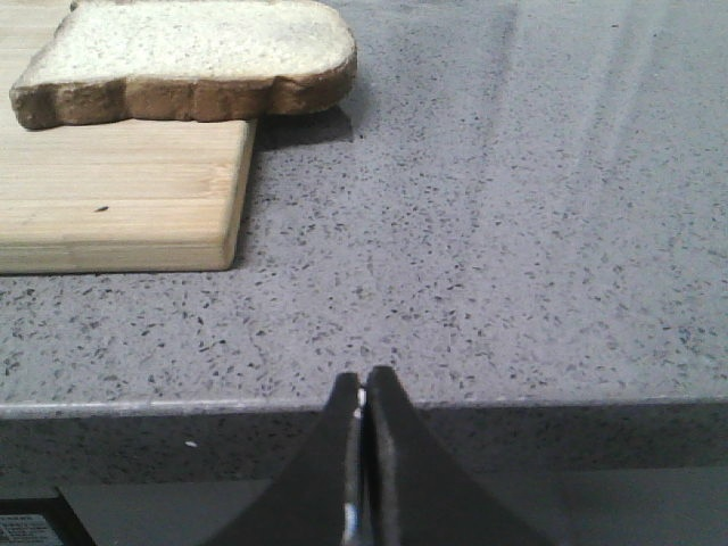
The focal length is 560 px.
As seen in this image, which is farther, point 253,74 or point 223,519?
point 253,74

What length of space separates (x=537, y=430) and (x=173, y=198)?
0.137 metres

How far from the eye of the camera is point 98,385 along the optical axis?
153mm

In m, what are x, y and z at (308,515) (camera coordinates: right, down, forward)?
(-0.006, 0.030, 0.066)

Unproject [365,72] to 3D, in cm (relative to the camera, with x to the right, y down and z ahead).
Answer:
(0.3, -10.7, 32.0)

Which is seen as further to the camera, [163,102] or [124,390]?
[163,102]

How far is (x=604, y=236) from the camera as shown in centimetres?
21.0

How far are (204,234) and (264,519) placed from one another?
0.127 metres

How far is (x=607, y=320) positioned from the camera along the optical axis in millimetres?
177

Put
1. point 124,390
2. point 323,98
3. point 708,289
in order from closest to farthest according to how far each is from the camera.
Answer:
1. point 124,390
2. point 708,289
3. point 323,98

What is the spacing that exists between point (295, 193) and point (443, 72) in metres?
0.148

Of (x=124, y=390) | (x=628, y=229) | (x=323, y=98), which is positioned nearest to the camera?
(x=124, y=390)

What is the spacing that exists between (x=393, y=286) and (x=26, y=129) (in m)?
0.161

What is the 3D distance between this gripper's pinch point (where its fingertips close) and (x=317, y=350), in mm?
50

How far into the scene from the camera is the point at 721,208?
0.227m

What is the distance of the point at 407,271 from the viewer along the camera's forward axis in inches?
7.56

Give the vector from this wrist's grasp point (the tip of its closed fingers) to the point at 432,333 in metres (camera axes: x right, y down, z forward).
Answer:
(0.019, -0.009, 0.054)

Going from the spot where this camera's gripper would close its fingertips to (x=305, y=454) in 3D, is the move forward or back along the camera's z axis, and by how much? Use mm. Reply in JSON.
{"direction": "back", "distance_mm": 35}

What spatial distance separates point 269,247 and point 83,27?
0.154m

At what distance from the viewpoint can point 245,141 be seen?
226 mm

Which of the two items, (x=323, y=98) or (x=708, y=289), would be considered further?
(x=323, y=98)

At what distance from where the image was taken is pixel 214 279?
0.610 ft

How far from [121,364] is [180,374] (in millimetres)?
18

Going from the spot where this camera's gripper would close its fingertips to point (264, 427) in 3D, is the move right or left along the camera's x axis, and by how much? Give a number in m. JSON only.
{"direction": "left", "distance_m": 0.029}

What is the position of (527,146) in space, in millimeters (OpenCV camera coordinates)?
(77, -53, 261)

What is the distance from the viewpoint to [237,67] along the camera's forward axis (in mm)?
236

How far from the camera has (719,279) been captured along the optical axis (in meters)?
0.194
